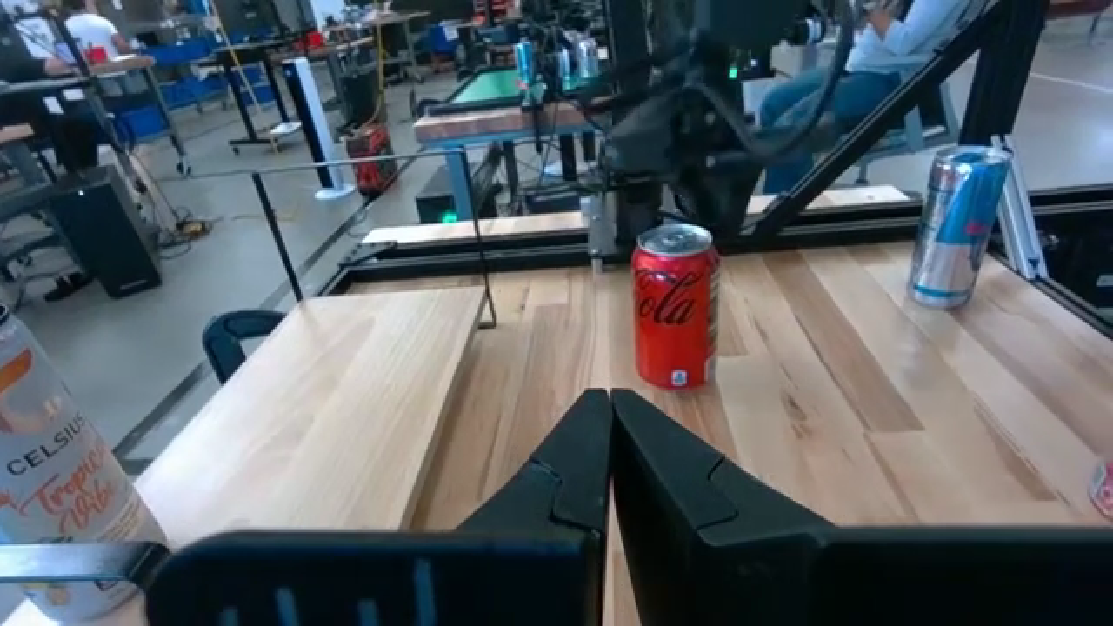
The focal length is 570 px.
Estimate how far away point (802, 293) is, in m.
0.567
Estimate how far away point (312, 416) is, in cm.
41.1
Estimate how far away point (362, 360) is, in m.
0.468
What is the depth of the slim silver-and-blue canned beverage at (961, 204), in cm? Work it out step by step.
True size ≈ 13.8 cm
Endpoints: (936, 306), (976, 147)
Apparent size = √((976 − 936)² + (306 − 147)²) = 164 px
Distance = focal length × true size / apparent size = 570 × 13.8 / 164 = 48.0 cm
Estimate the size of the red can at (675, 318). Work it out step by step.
True size ≈ 12.9 cm
Endpoints: (675, 225), (675, 388)
Apparent size = 388 − 225 = 163 px
